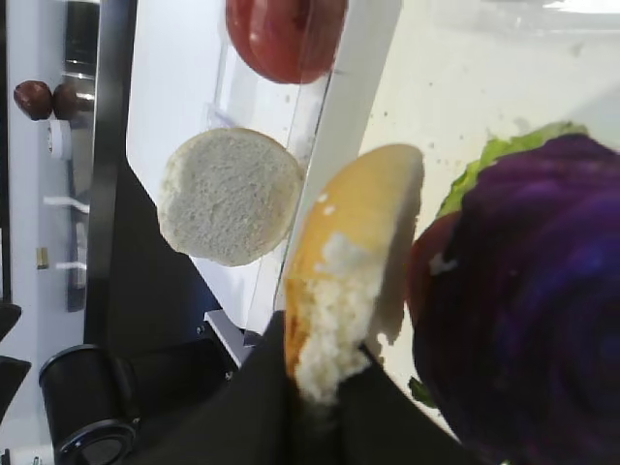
Operator: How far off is the spot at column 279, row 95 from whoever took this picture?
1. 15.6 centimeters
2. 32.7 centimeters
3. 68.5 centimeters
4. 143.6 centimeters
Robot: 2
Operator: please estimate depth for the spot at column 215, row 266
1. 42.7 centimeters
2. 362.9 centimeters
3. 87.1 centimeters
4. 177.8 centimeters
Robot: 1
Operator: The spot at column 492, row 196 is how far from the camera?
1. 6.4 centimeters
2. 30.6 centimeters
3. 14.0 centimeters
Robot: 3
